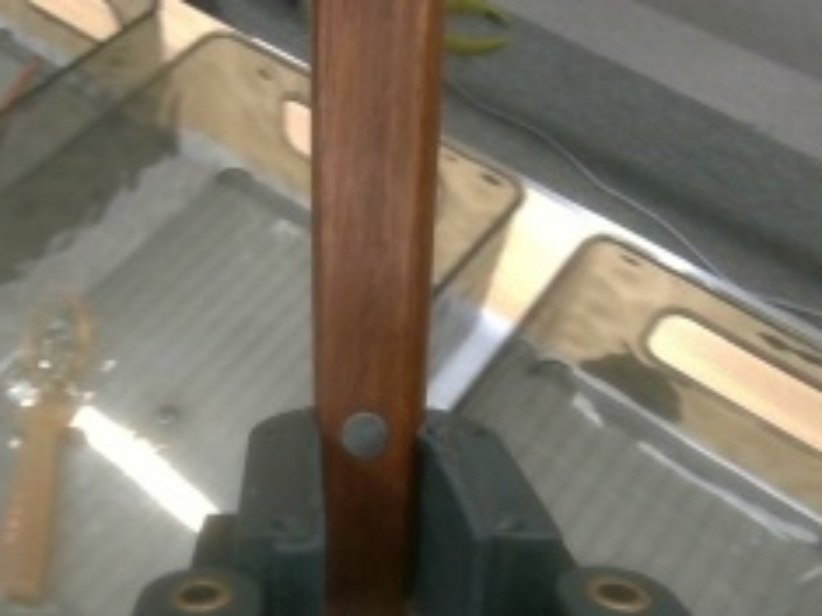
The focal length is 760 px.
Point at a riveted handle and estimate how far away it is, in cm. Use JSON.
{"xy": [365, 264], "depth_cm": 7.7}
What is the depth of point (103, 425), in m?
0.315
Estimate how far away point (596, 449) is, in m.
0.312
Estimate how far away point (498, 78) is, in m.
1.614
